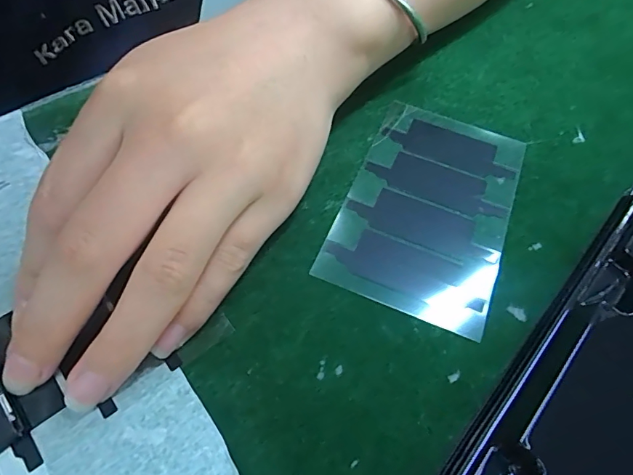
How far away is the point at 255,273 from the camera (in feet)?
0.501

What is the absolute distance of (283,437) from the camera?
127 millimetres

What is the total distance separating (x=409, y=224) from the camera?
16.6 centimetres

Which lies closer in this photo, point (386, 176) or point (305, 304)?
point (305, 304)

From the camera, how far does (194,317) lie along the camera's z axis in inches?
5.34

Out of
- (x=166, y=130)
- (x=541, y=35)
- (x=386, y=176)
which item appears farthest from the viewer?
(x=541, y=35)

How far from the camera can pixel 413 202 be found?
17.0 cm

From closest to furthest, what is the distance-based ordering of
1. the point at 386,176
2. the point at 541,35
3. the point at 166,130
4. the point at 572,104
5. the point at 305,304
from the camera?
the point at 166,130, the point at 305,304, the point at 386,176, the point at 572,104, the point at 541,35

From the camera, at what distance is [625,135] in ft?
0.629

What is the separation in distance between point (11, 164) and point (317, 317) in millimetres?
132

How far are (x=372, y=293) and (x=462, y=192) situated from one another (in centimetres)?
5.9

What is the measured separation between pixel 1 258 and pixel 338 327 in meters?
0.117

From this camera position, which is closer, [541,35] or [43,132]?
[43,132]

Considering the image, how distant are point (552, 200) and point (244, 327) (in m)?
0.130

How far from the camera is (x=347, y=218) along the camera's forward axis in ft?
0.543

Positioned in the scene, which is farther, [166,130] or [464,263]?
[464,263]

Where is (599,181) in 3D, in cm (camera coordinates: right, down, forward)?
(11.7, -2.3, 17.9)

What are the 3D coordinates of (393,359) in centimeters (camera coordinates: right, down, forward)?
(2.5, 3.9, 14.0)

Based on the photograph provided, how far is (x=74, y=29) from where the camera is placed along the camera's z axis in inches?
7.76

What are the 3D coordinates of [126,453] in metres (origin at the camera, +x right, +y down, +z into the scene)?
(-0.053, 0.060, 0.124)

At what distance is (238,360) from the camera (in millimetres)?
137

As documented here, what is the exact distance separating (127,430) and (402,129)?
15.0 cm
